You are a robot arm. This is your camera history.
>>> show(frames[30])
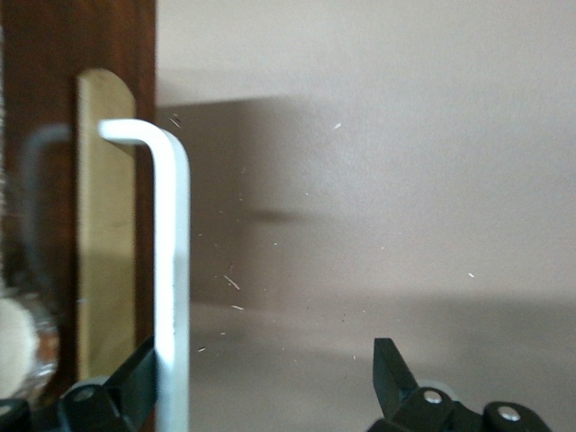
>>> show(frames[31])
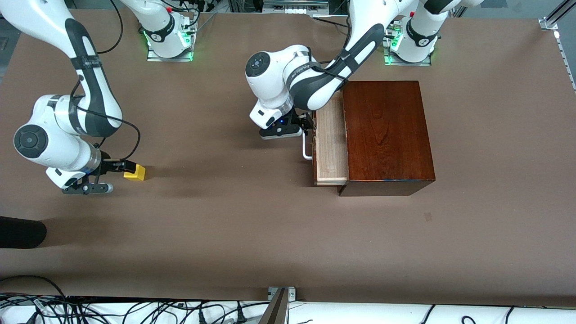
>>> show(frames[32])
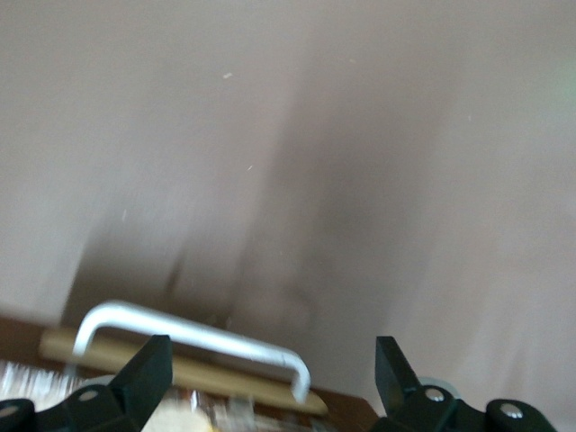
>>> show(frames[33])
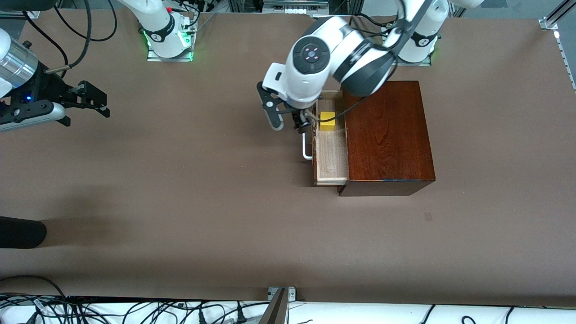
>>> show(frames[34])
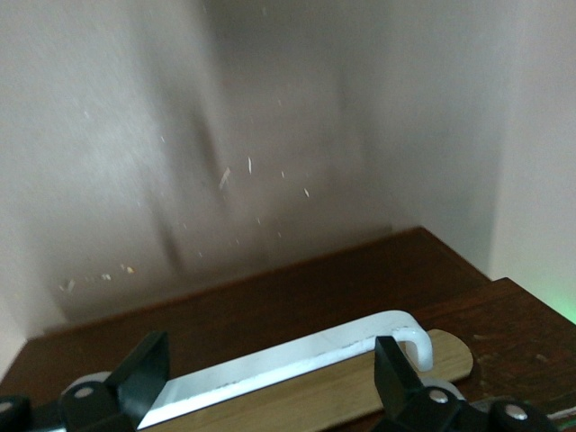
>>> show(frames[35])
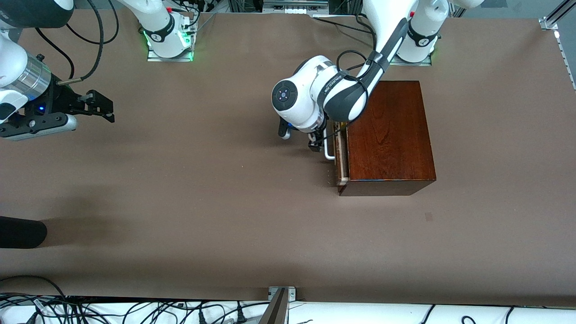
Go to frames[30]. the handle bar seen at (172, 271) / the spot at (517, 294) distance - 228 mm.
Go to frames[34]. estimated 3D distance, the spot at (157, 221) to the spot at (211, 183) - 50 mm.
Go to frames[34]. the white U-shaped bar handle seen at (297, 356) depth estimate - 143 mm.
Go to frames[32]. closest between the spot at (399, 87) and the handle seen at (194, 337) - The handle seen at (194, 337).
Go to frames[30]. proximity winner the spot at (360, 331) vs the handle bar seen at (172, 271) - The handle bar seen at (172, 271).
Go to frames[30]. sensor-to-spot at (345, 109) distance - 263 mm.
